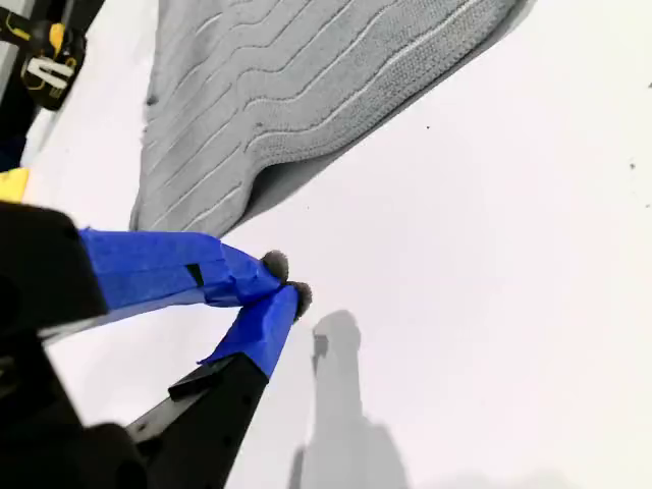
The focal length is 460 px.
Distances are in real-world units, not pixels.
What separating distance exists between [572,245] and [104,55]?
1.691ft

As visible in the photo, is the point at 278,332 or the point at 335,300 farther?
the point at 335,300

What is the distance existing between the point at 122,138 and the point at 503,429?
363 mm

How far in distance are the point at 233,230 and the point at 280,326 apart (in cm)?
10.6

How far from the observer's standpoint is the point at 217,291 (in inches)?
4.31

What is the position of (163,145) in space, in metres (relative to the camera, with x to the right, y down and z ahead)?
(-0.107, -0.063, 0.297)

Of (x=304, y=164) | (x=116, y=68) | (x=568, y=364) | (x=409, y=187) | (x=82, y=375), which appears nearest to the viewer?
(x=568, y=364)

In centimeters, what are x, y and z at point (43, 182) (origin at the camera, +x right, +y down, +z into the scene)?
(-35.2, -7.5, 56.9)

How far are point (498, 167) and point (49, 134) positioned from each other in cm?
64.6

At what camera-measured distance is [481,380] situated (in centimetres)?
11.9

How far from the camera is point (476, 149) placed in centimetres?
13.7

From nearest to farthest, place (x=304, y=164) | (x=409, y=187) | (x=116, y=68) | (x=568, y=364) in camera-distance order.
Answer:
(x=568, y=364), (x=409, y=187), (x=304, y=164), (x=116, y=68)

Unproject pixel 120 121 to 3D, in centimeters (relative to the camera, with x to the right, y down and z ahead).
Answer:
(-17.6, -10.3, 38.9)

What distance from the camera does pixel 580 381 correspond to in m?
0.104

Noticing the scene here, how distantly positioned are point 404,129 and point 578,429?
0.336 feet

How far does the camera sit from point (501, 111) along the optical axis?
5.28 inches

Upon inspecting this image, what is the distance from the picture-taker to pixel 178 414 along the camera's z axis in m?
0.083

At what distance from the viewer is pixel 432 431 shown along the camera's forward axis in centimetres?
12.5

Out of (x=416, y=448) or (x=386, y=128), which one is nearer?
(x=416, y=448)

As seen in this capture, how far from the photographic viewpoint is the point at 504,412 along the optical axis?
113mm

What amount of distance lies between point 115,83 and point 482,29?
38.8 cm

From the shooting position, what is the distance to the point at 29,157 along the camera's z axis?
2.294 feet

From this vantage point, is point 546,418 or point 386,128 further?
point 386,128
